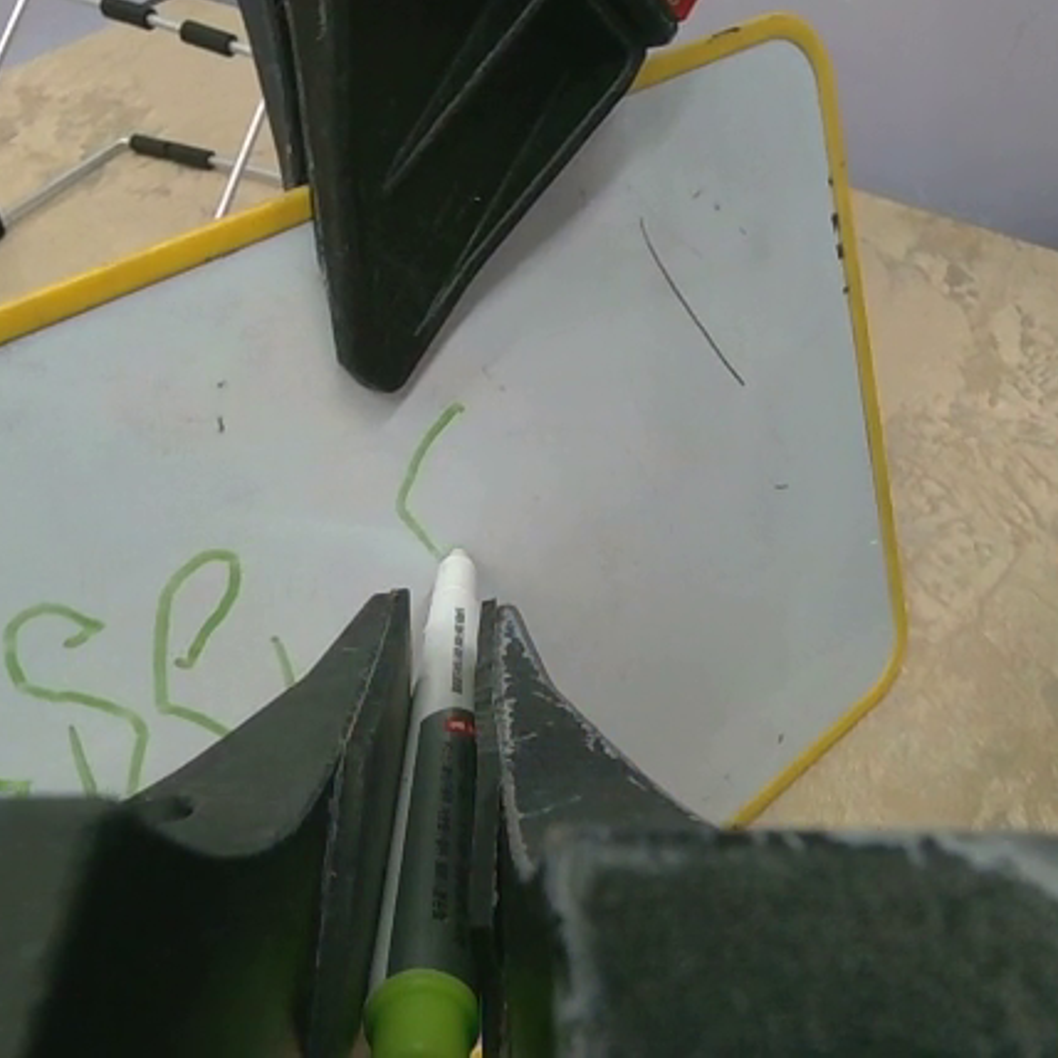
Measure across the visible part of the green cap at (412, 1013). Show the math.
Physical size ≈ 1.0 cm
Edges: (367, 1013), (478, 1013)
Apparent size = 478 - 367 = 111 px
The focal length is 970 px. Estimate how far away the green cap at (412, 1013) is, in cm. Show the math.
Distance from the camera = focal length * physical size / apparent size = 970 * 1.0 / 111 = 8.7 cm
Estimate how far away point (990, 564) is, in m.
0.355
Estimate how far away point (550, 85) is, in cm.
17.8
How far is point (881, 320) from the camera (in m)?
0.455
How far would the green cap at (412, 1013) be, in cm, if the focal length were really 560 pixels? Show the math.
Distance from the camera = focal length * physical size / apparent size = 560 * 1.0 / 111 = 5.0 cm
